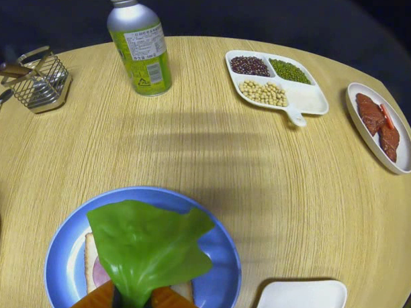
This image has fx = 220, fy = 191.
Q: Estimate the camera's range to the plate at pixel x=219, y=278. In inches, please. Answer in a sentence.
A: The distance between the lens and the plate at pixel x=219, y=278 is 7.1 in.
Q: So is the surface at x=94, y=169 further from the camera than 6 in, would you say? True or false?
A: True.
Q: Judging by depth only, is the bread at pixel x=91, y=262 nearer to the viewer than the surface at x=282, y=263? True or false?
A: True.
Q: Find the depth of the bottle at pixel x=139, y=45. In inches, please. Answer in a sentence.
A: In this image, the depth of the bottle at pixel x=139, y=45 is roughly 8.7 in.
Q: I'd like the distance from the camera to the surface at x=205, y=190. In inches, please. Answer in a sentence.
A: In this image, the depth of the surface at x=205, y=190 is roughly 9.6 in.
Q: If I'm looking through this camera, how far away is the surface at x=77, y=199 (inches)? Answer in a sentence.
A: Measured from the camera, the surface at x=77, y=199 is 9.0 in away.
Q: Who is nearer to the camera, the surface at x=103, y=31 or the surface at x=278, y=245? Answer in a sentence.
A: Between the surface at x=103, y=31 and the surface at x=278, y=245, the lens is nearest to the surface at x=278, y=245.
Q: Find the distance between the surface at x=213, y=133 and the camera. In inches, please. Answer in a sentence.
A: The surface at x=213, y=133 appears at a camera distance of 11.3 in.
